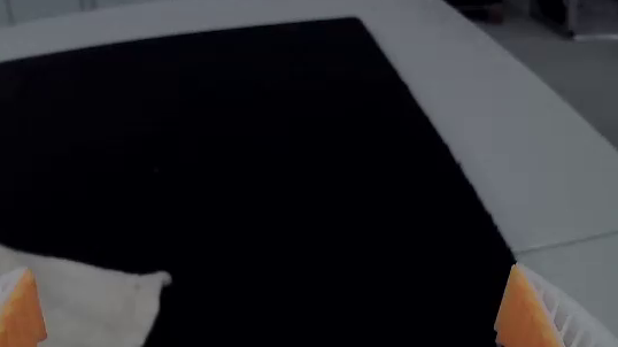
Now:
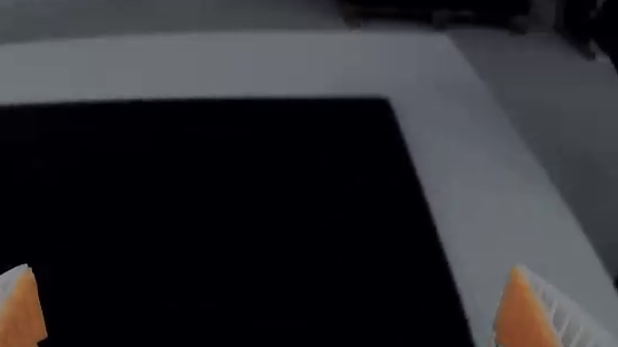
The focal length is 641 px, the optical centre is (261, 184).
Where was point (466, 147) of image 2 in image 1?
[441, 48]
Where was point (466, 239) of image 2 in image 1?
[450, 107]
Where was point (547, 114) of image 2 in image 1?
hidden
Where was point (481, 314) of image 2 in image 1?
[475, 159]
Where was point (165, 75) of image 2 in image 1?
[145, 26]
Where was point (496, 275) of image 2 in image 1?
[485, 131]
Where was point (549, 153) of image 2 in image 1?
hidden
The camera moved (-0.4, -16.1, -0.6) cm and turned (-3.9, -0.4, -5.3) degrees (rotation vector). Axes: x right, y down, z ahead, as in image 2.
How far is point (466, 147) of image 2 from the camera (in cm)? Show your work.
In image 1: (441, 48)
Lens distortion: too large to triangulate
Depth by eye ≈ 78.3 cm
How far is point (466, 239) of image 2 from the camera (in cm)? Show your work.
In image 1: (450, 107)
Lens distortion: too large to triangulate
Depth by eye ≈ 63.3 cm
